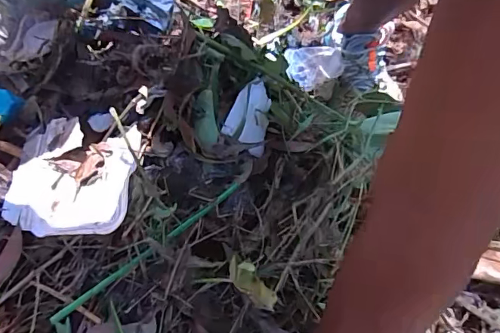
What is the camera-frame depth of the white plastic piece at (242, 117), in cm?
64.4
